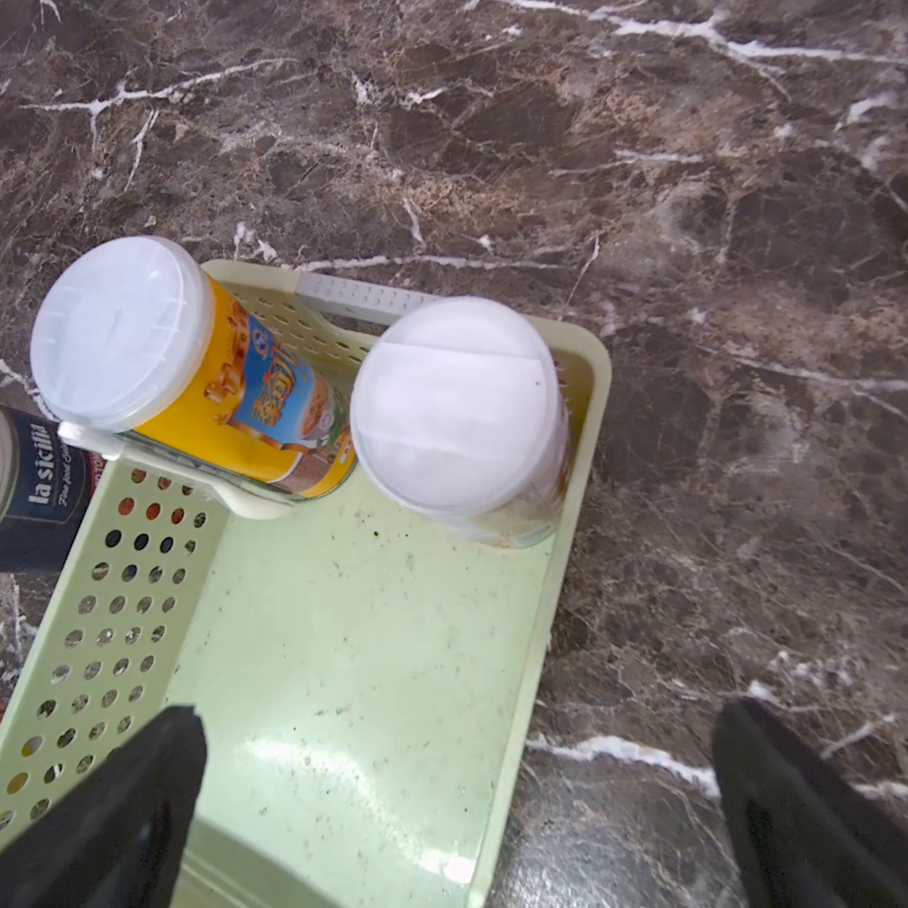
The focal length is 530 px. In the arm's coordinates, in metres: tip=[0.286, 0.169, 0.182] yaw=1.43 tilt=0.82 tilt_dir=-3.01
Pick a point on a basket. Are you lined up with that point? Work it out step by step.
Basket: at (349, 638)
Where the gripper would land if it went straight down: (525, 688)
Offset right in the image: about -0.105 m
Offset up in the image: about 0.011 m
Image right, in the arm's axes = (cos(yaw), sin(yaw)) = (cos(1.43), sin(1.43)) = (0.140, 0.990)
Image up, in the arm's axes = (-sin(yaw), cos(yaw)) = (-0.990, 0.140)
Move = offset right * image right + offset up * image up = -0.105 * (0.140, 0.990) + 0.011 * (-0.990, 0.140) = (-0.026, -0.102) m
Goal = tip + move = (0.286, 0.169) + (-0.026, -0.102) = (0.260, 0.067) m
Distance to move = sqrt((-0.026)^2 + (-0.102)^2) = 0.105 m
Lined up (within 0.02 m)? 0.105 >= 0.02, so no
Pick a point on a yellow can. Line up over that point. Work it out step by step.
Yellow can: at (153, 358)
Where the gripper would land if it went straight down: (525, 688)
Offset right in the image: about -0.110 m
Offset up in the image: about 0.094 m
Image right, in the arm's axes = (cos(yaw), sin(yaw)) = (cos(1.43), sin(1.43)) = (0.140, 0.990)
Image up, in the arm's axes = (-sin(yaw), cos(yaw)) = (-0.990, 0.140)
Move = offset right * image right + offset up * image up = -0.110 * (0.140, 0.990) + 0.094 * (-0.990, 0.140) = (-0.108, -0.096) m
Goal = tip + move = (0.286, 0.169) + (-0.108, -0.096) = (0.178, 0.073) m
Distance to move = sqrt((-0.108)^2 + (-0.096)^2) = 0.144 m
Lined up before the move (within 0.02 m)? 0.144 >= 0.02, so no
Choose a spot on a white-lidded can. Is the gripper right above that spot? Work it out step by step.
White-lidded can: at (460, 417)
Where the gripper would land if it went straight down: (525, 688)
Offset right in the image: about -0.011 m
Offset up in the image: about 0.073 m
Image right, in the arm's axes = (cos(yaw), sin(yaw)) = (cos(1.43), sin(1.43)) = (0.140, 0.990)
Image up, in the arm's axes = (-sin(yaw), cos(yaw)) = (-0.990, 0.140)
Move = offset right * image right + offset up * image up = -0.011 * (0.140, 0.990) + 0.073 * (-0.990, 0.140) = (-0.074, -0.001) m
Goal = tip + move = (0.286, 0.169) + (-0.074, -0.001) = (0.212, 0.168) m
Distance to move = sqrt((-0.074)^2 + (-0.001)^2) = 0.074 m
Lined up (within 0.02 m)? 0.074 >= 0.02, so no
